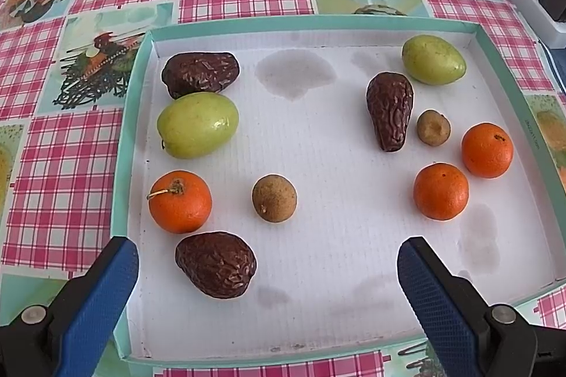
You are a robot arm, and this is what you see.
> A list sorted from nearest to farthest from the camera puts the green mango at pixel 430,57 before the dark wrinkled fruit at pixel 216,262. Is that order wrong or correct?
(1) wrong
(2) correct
(1)
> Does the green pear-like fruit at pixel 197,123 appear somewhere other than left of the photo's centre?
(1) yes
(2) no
(2)
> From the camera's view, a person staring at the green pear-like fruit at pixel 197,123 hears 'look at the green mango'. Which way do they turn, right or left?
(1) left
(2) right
(2)
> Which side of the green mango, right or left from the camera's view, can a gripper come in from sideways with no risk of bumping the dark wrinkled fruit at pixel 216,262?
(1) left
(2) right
(2)
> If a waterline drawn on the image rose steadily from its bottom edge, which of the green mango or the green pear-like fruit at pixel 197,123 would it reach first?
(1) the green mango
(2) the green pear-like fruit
(2)
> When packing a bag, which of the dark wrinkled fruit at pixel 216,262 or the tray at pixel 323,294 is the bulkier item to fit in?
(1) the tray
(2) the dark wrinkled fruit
(1)
